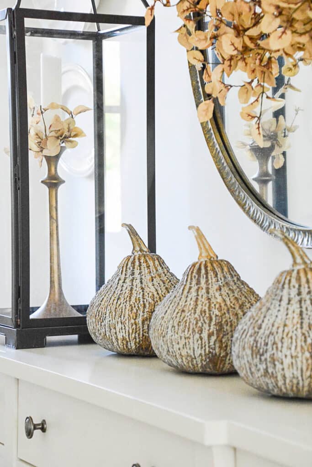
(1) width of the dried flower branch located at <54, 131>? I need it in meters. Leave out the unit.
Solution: 0.11
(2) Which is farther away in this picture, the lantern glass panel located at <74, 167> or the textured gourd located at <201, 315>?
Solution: lantern glass panel
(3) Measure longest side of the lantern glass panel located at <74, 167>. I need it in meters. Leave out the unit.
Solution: 0.50
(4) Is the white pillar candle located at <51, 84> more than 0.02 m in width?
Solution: Yes.
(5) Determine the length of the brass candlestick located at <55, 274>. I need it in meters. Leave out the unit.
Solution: 0.27
